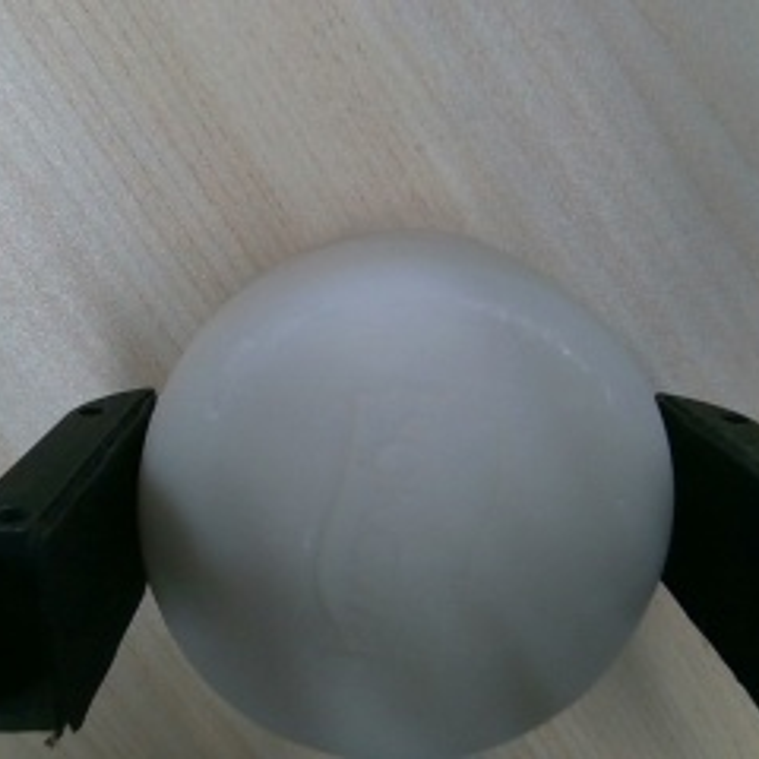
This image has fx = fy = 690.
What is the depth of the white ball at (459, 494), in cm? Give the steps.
Actual size ≈ 5.9 cm
Opposite edges: (143, 494), (668, 494)
Apparent size = 668 - 143 = 525 px
Distance = focal length · actual size / apparent size = 690 · 5.9 / 525 = 7.8 cm
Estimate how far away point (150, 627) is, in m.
0.12
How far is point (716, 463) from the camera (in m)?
0.08
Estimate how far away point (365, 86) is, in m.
0.10
